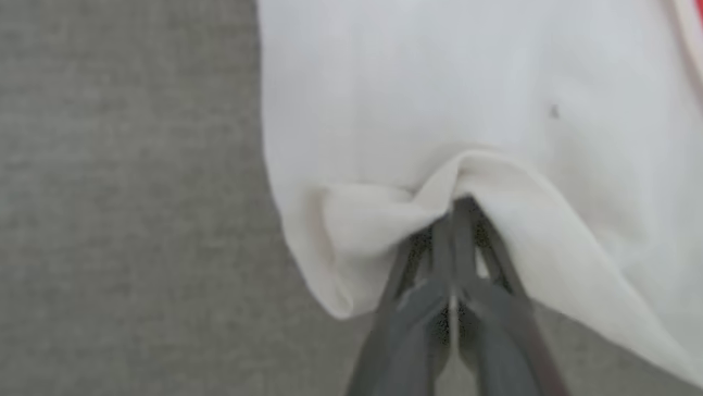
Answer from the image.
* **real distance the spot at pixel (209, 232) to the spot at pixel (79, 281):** 2.5 cm
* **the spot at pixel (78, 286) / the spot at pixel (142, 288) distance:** 1.1 cm
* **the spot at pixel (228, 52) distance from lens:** 10.2 cm
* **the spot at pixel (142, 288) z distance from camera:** 11.2 cm
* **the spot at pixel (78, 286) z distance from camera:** 11.1 cm
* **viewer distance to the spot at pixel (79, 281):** 11.1 cm
